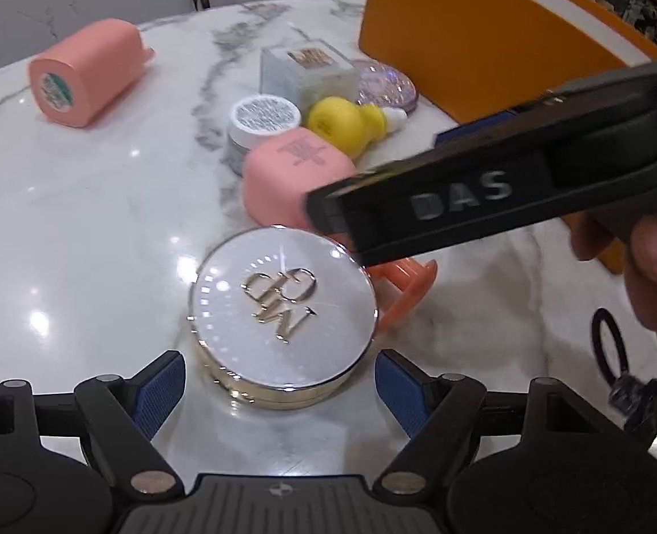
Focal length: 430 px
I want to know how far the spot at column 243, row 91 is from the round white compact @ column 285, row 315.
A: 20.2cm B: 35.3cm
-> A
For this image, determine the depth of the round white compact @ column 285, row 315.
A: 16.0cm B: 5.8cm C: 9.6cm
-> A
How far off is the spot at column 243, row 91 from whoever took this picture?
A: 29.0cm B: 13.9cm C: 3.2cm D: 6.7cm
-> A
What is the distance between the camera and the spot at column 163, row 439?
A: 1.7cm B: 3.5cm C: 7.2cm D: 15.0cm
-> D
Along the viewing direction, how far away is the spot at column 522, row 39?
A: 46.0cm B: 23.0cm C: 16.3cm D: 32.5cm
-> B
